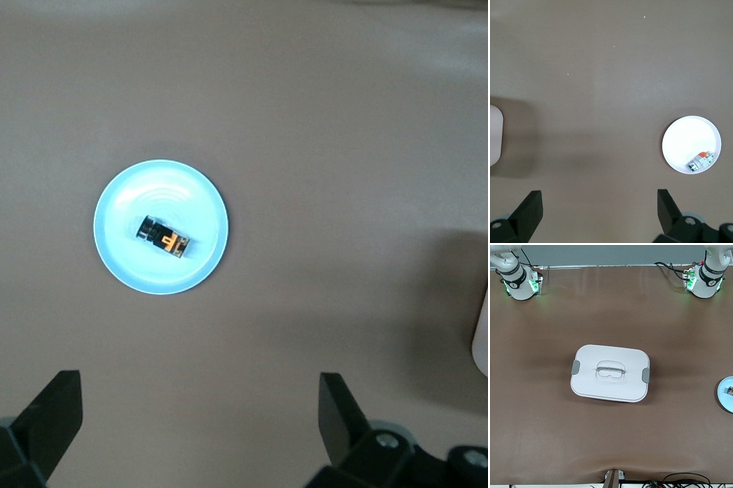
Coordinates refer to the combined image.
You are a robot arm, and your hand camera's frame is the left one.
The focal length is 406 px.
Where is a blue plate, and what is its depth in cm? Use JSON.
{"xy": [112, 244], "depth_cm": 57.4}
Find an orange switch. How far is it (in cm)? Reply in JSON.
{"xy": [164, 238], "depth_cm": 53.7}
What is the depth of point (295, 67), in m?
0.562
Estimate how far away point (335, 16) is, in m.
0.559
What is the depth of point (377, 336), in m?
0.580
